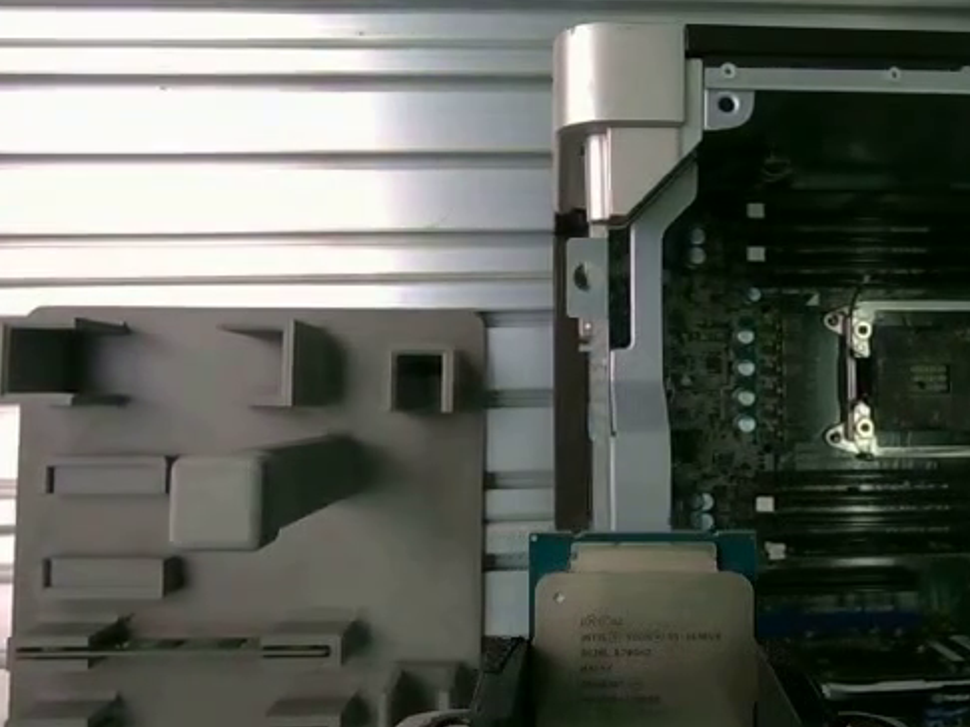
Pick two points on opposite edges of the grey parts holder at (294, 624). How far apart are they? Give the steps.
Actual size ≈ 21.8 cm
Edges: (18, 529), (482, 529)
Size in pixels = 482 - 18 = 464 px
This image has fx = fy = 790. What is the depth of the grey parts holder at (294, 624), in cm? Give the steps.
Depth = focal length * actual size / size in pixels = 790 * 21.8 / 464 = 37.1 cm
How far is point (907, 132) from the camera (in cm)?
28.1
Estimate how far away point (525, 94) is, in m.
0.397
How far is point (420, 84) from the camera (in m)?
0.395
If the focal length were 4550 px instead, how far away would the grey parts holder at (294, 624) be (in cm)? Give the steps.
Depth = focal length * actual size / size in pixels = 4550 * 21.8 / 464 = 213.8 cm
